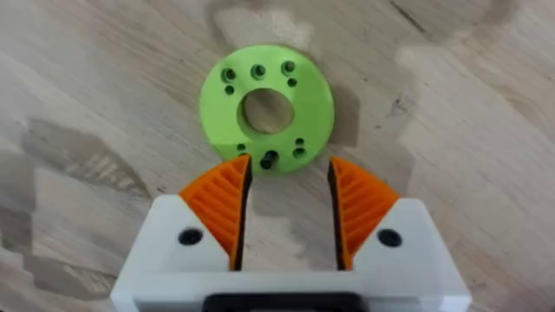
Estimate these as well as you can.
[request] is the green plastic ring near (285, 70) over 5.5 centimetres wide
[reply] yep
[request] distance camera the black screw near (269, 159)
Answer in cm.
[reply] 21.5 centimetres
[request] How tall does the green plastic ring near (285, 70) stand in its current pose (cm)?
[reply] 2.3 centimetres
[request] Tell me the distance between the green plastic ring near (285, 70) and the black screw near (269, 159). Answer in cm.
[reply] 5.9 centimetres
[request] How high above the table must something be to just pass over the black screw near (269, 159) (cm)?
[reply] 2.4 centimetres
